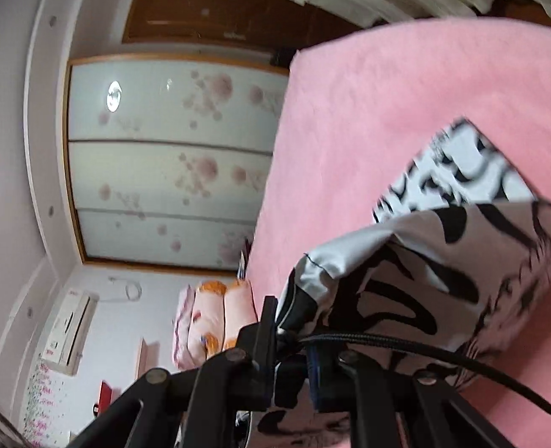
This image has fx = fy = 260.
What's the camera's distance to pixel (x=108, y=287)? around 230.4 centimeters
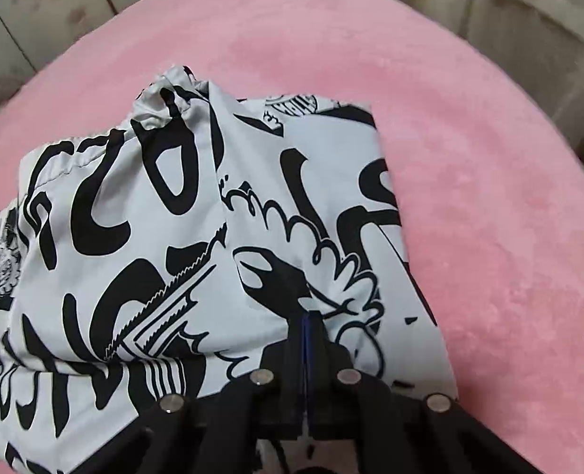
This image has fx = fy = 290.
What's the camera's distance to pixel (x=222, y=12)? around 38.7 centimeters
